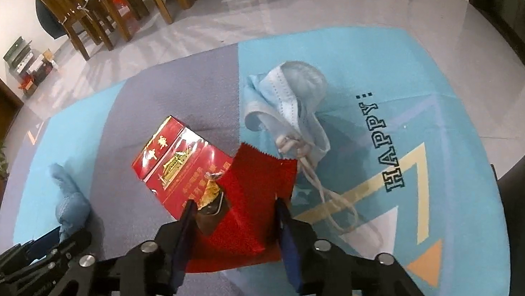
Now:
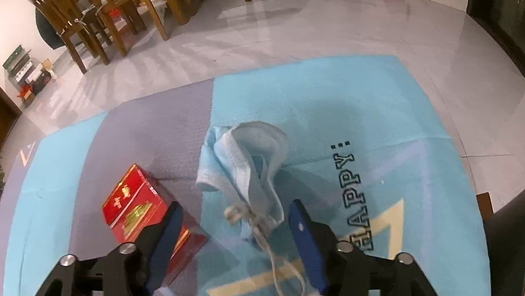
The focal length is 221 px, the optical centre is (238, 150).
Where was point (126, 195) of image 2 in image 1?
[163, 146]
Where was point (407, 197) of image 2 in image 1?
[428, 141]
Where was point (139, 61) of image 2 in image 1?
[143, 45]
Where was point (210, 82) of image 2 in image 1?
[234, 46]
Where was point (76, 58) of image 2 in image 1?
[79, 46]
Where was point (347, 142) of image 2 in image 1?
[370, 94]
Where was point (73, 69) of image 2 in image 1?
[74, 58]
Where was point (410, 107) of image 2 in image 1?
[420, 70]
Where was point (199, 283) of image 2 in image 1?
hidden
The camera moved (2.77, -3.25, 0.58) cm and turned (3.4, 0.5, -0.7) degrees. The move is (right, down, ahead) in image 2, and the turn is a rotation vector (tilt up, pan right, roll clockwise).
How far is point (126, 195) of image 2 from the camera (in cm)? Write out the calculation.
Same point in image 1: (163, 146)
Lens distortion: too large to triangulate
Depth ≈ 16.1 cm
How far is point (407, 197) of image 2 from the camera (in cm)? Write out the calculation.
Same point in image 1: (428, 141)
Lens distortion: too large to triangulate
Depth ≈ 12.6 cm
